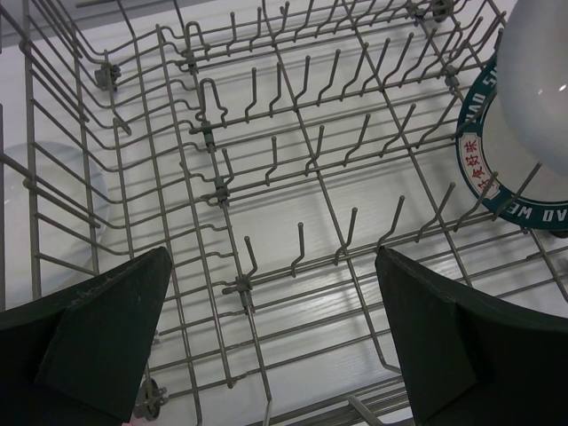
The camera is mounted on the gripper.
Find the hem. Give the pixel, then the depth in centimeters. not in view
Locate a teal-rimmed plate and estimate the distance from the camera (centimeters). (482, 169), 37.4 cm
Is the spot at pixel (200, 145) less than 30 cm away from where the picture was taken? no
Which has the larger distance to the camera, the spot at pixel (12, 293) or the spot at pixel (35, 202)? the spot at pixel (12, 293)
